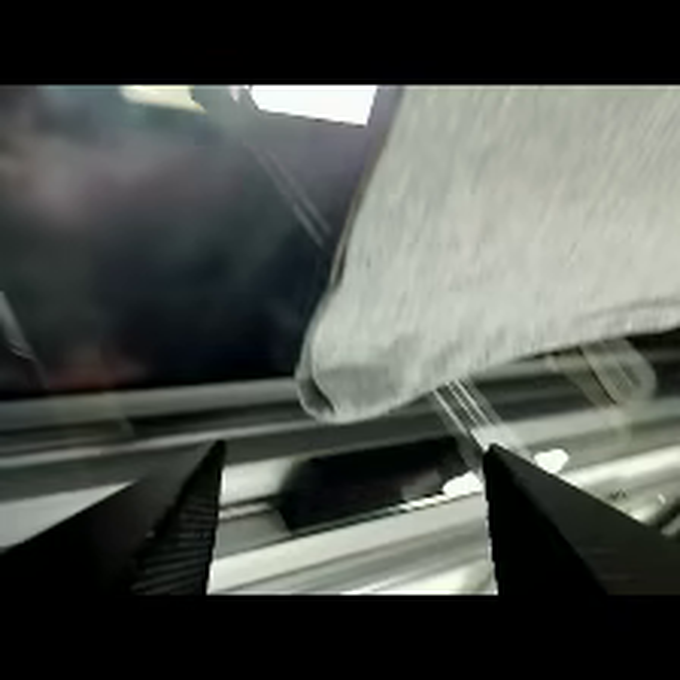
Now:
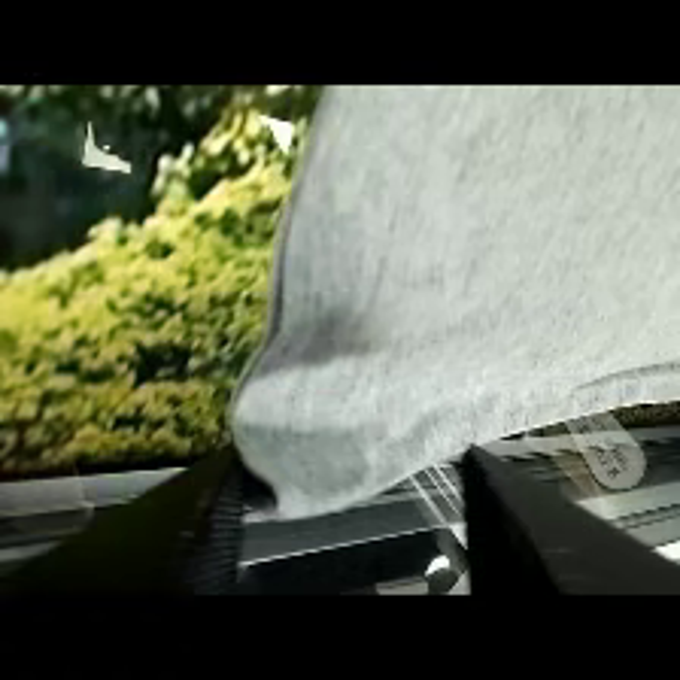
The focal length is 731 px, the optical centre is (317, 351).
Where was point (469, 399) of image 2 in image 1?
[484, 331]
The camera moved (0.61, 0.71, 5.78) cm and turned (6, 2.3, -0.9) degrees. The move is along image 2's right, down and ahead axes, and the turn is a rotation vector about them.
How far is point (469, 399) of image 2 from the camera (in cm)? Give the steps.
Match in image 1: (484, 331)
Lens distortion: small
With the camera's turn undone = (484, 331) rotated by (-6, -2.3, 0.9) degrees = (453, 410)
Shift in x = 453 - 469 = -16 px
Pixels from centre = 453 - 317 = 136 px
Depth = (focal length × move right - pixels from centre × move ahead) / shift = (731 × 0.61 - 136 × 5.78) / (-16) = (445.91 - 786.08) / (-16) = -340.17 / (-16) = 21.3 cm
